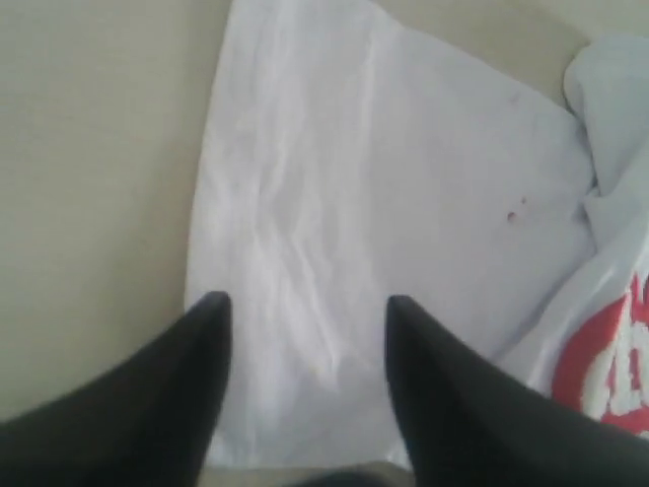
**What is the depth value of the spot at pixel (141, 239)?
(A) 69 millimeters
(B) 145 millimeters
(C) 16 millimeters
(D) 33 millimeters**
(B)

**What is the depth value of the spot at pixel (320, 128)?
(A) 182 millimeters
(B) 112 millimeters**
(A)

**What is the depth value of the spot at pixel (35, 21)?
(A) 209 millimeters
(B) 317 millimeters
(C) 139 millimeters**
(C)

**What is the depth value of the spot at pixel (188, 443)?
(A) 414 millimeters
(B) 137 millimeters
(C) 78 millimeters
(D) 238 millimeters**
(C)

